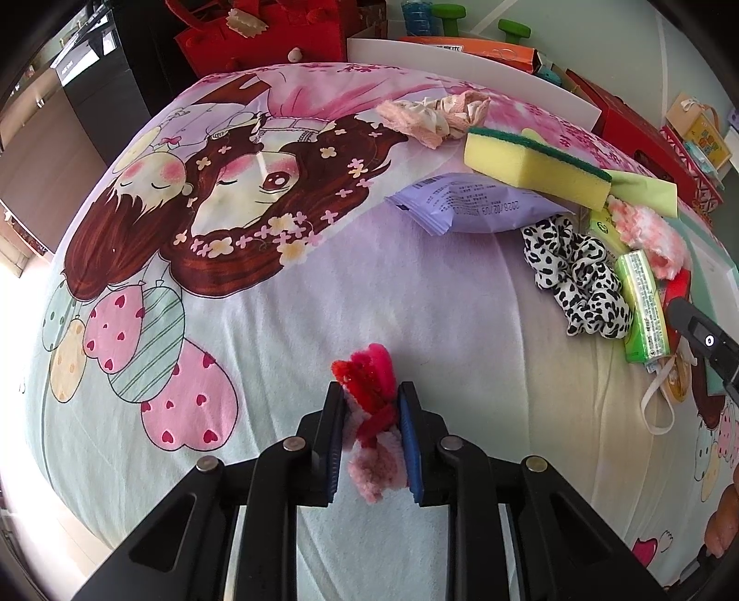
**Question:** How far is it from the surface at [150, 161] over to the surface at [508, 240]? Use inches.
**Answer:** ~11.9 inches

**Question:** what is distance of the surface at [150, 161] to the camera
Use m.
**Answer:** ~0.173 meters

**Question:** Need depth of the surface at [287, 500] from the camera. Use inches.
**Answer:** ~2.2 inches

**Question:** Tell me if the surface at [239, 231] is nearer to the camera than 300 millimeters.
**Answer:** yes

